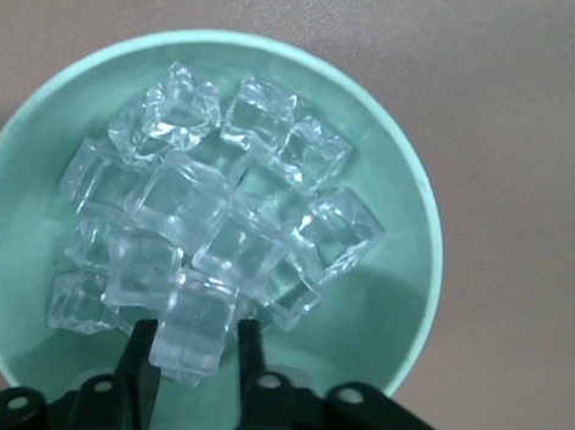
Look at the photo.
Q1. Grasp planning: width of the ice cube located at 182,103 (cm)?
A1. Probably around 2.3 cm.

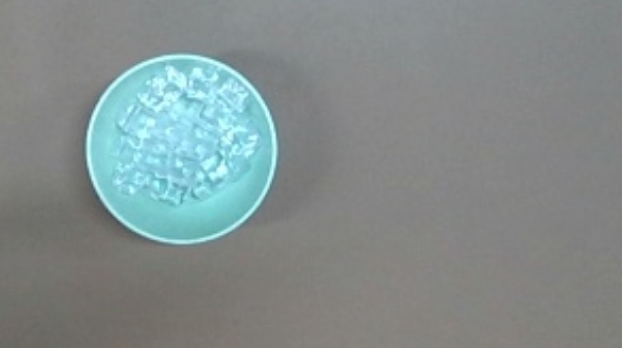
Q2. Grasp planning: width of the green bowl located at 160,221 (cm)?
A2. Probably around 13.5 cm.

